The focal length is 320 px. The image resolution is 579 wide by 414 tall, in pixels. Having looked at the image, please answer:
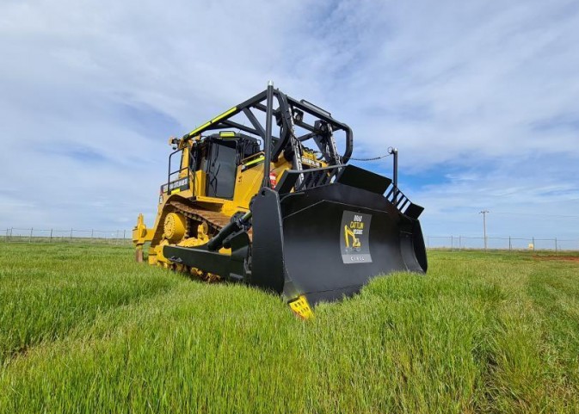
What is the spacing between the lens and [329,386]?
58.8 inches

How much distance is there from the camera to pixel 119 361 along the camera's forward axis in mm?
1562

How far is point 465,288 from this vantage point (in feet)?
11.4

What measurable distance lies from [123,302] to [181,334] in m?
2.12

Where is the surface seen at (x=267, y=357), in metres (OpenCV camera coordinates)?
(-0.13, 0.85, 1.76)

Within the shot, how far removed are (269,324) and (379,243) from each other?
10.5ft

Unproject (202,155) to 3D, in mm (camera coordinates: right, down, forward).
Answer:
(-1961, -1156, 7222)

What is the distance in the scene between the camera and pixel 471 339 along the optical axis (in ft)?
6.06

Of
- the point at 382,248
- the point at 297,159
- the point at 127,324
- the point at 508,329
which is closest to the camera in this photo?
the point at 508,329

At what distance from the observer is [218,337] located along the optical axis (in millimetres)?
2008

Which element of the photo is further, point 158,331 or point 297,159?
point 297,159

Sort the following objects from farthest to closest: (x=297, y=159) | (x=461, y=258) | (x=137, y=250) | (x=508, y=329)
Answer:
1. (x=461, y=258)
2. (x=137, y=250)
3. (x=297, y=159)
4. (x=508, y=329)

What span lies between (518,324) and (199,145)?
21.5 ft

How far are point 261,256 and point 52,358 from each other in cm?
206

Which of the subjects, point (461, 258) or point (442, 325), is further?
point (461, 258)

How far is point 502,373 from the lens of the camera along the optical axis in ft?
4.98

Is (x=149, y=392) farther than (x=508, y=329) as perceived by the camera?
No

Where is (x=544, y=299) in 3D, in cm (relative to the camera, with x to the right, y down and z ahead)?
(334, 121, 411)

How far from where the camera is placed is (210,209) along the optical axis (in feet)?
21.9

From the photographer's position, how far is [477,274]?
598cm

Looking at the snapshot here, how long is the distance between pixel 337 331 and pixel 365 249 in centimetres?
268

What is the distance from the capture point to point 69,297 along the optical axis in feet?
10.5

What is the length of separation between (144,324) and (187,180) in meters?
5.17
